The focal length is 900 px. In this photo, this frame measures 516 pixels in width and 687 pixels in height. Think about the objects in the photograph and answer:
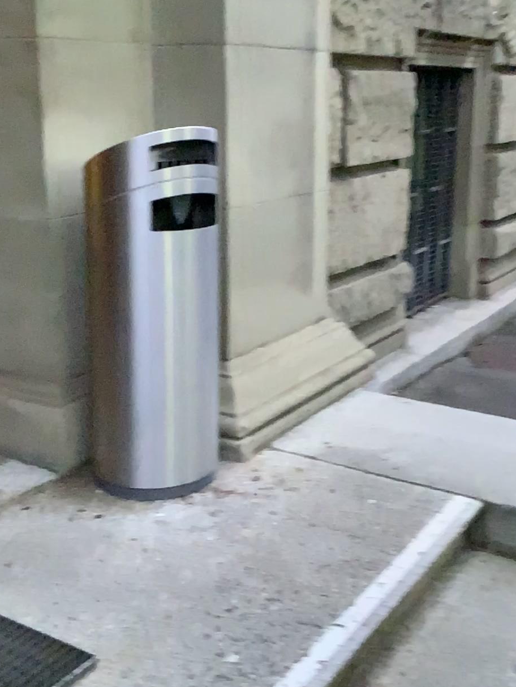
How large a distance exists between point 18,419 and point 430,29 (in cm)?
307

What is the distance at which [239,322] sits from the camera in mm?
2935

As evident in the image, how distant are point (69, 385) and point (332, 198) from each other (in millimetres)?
1762

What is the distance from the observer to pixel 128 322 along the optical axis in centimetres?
247

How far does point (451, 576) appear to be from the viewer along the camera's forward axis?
2.49 metres

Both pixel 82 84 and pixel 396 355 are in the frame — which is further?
pixel 396 355

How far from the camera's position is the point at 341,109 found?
3.99 metres

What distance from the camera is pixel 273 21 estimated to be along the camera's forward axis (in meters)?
2.88

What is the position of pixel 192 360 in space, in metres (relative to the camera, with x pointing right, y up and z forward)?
(-0.18, -0.05, 2.58)

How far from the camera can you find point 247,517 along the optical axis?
2539 millimetres

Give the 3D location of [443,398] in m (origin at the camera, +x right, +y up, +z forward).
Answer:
(0.94, -0.28, 4.59)

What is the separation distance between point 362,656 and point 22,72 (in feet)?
5.98

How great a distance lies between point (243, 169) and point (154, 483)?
39.7 inches

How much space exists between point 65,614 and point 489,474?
1.34 m

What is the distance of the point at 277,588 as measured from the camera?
2.18m

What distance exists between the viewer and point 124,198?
2.39 meters

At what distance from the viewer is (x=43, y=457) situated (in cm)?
279

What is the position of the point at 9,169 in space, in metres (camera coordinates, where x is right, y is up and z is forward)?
(-0.74, 0.52, 2.70)

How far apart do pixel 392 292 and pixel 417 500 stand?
230cm
